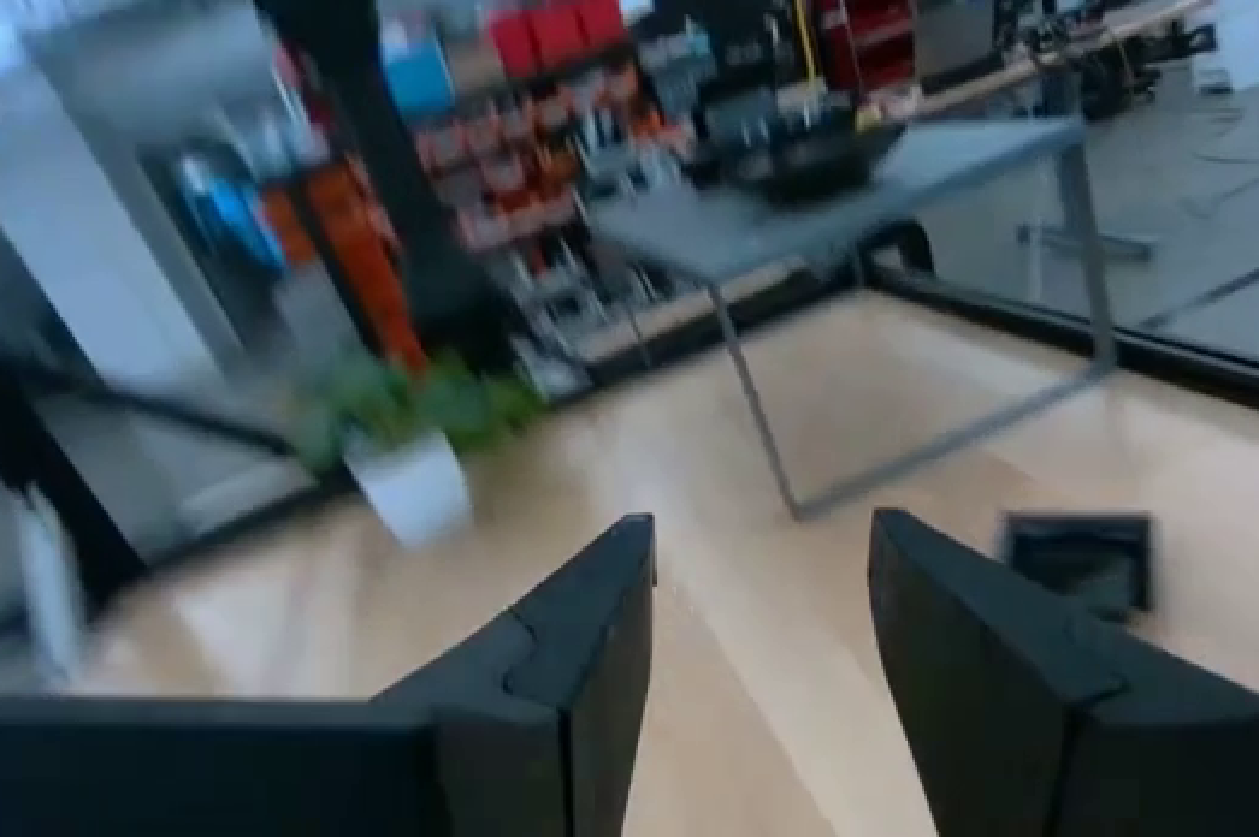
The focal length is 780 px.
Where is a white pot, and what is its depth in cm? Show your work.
Location: (412, 479)
Edges: (373, 508), (463, 472)
Apparent size = sqrt((463 - 373)^2 + (508 - 472)^2) = 97 px
True size: about 6.6 cm
Distance from the camera = focal length * true size / apparent size = 780 * 6.6 / 97 = 53.1 cm
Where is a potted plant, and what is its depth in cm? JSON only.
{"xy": [391, 419], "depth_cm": 54.9}
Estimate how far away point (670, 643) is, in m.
0.388
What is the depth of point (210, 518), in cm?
70.8
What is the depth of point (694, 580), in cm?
42.9
